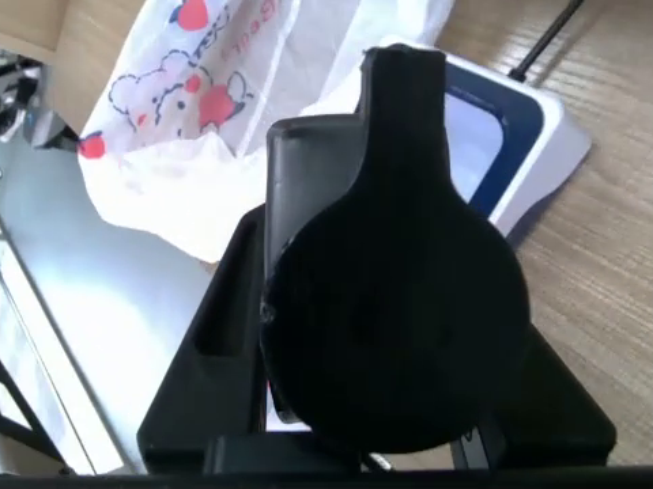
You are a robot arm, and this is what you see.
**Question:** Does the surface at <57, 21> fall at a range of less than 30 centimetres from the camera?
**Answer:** no

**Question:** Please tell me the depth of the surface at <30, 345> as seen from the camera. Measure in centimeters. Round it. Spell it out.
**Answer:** two hundred twenty-one centimetres

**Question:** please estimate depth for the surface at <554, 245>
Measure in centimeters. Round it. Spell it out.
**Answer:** twenty-three centimetres

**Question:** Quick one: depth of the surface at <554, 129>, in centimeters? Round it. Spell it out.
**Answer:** seventeen centimetres

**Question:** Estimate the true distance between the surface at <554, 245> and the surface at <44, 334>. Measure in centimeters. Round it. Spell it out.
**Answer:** two hundred forty-nine centimetres

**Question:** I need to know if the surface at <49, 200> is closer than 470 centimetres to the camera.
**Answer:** yes

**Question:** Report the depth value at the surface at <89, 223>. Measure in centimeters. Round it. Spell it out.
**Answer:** one hundred ninety-nine centimetres

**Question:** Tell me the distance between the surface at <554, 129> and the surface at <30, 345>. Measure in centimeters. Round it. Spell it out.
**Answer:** two hundred sixty-six centimetres

